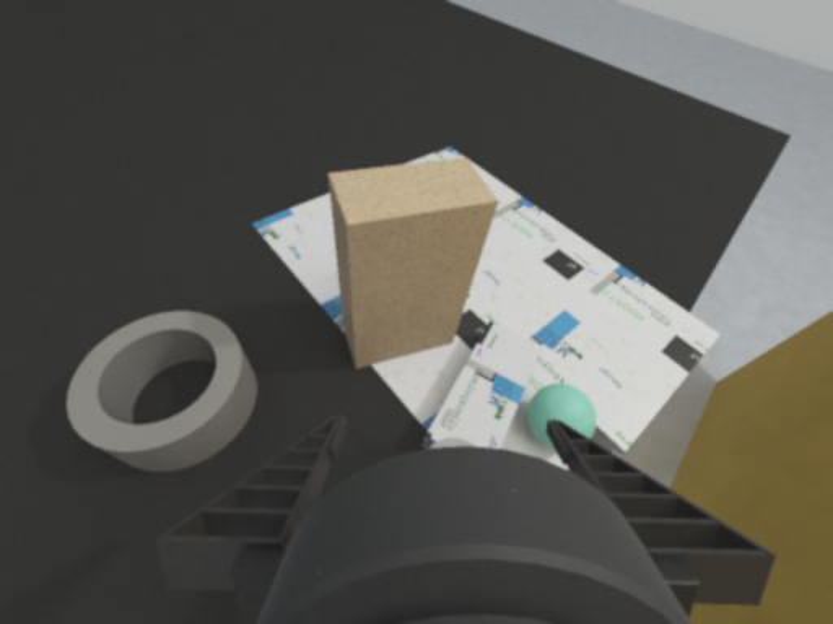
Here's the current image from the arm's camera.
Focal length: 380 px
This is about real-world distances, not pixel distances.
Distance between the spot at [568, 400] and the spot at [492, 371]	6 centimeters
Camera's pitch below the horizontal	53 degrees
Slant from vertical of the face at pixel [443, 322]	0 degrees
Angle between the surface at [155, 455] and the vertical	1 degree
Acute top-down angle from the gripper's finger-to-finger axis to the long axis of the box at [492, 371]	62 degrees
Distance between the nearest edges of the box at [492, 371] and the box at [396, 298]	2 centimeters
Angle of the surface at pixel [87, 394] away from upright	90 degrees
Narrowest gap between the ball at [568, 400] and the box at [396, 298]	9 centimeters
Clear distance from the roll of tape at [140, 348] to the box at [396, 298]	8 centimeters
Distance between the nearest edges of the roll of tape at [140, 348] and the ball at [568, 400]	22 centimeters
